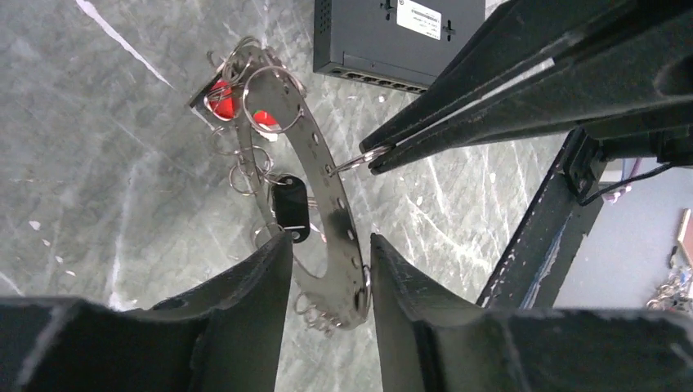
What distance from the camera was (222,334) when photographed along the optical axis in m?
0.063

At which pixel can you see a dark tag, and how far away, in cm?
(290,205), 23.8 cm

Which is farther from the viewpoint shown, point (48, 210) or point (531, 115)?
point (48, 210)

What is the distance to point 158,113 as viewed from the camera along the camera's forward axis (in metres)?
0.204

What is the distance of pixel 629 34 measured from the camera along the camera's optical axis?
71 mm

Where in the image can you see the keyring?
[315, 156]

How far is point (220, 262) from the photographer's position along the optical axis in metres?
0.226

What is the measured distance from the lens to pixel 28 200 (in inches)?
6.90

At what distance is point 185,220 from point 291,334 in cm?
11.1

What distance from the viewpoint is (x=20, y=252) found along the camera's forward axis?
175 mm

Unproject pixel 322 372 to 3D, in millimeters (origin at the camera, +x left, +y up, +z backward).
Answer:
(18, -135, -271)

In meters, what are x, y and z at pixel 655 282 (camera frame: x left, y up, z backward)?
(-0.560, -0.152, -0.630)

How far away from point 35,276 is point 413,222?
25.7 centimetres

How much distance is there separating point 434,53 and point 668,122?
20.3cm

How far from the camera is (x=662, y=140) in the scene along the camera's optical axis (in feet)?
1.331

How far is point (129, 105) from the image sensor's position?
0.196 m

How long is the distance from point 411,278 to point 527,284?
382 millimetres

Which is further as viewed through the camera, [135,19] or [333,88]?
[333,88]

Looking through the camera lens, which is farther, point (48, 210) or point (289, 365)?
point (289, 365)
